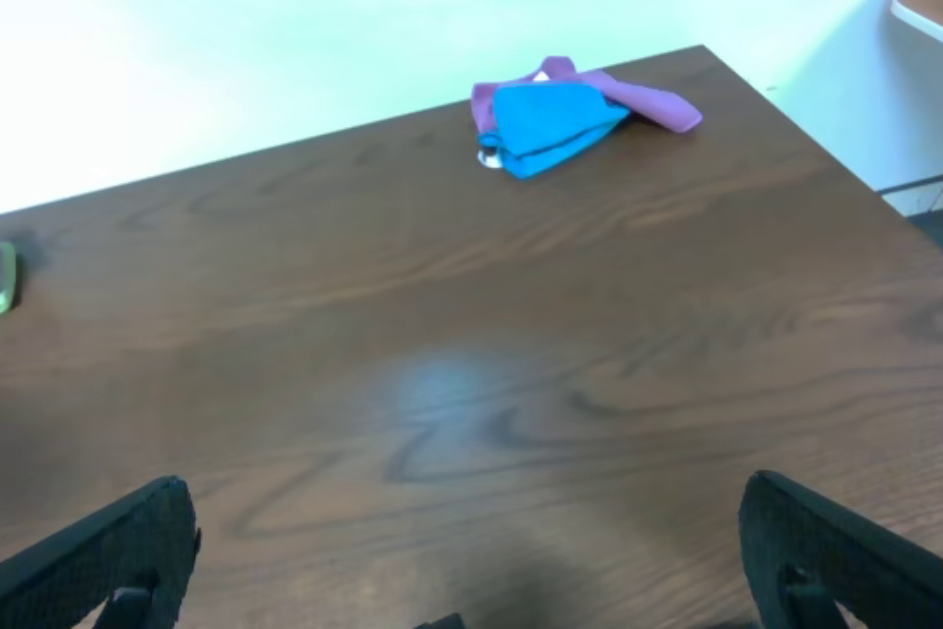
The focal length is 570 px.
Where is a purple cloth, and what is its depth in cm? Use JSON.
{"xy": [655, 103], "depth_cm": 70.7}
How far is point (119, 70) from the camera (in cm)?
74.5
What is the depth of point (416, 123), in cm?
82.9
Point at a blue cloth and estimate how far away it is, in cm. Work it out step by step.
Pixel: (557, 116)
Endpoints: (487, 146), (598, 91)
Span in pixels = √((598 - 487)² + (146 - 91)²) = 124 px
Physical span ≈ 15.2 cm
Depth = focal length × physical span / span in pixels = 570 × 15.2 / 124 = 69.9 cm
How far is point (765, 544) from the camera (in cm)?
8.5
